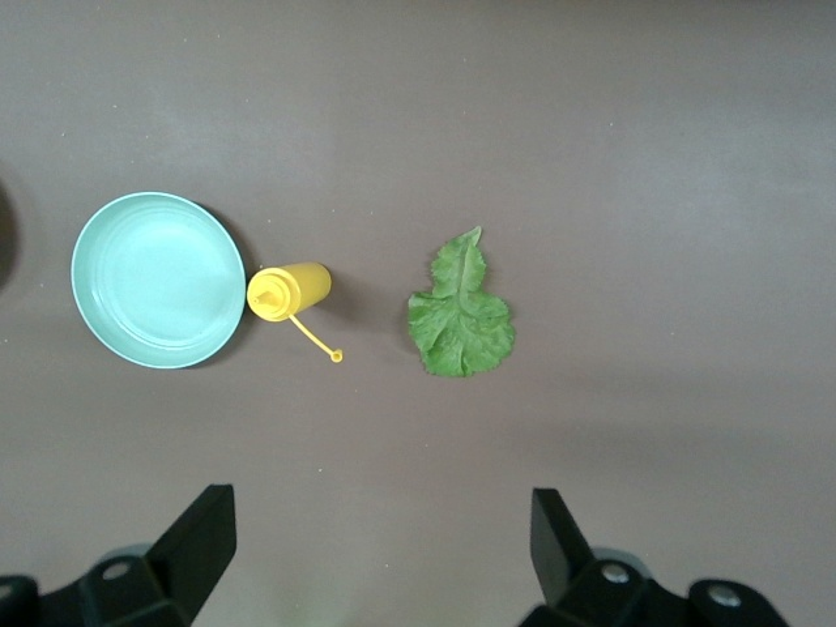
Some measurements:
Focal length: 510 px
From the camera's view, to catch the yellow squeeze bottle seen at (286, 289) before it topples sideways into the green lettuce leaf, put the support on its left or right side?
right
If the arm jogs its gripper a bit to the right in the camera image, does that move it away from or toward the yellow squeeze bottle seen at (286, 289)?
away from
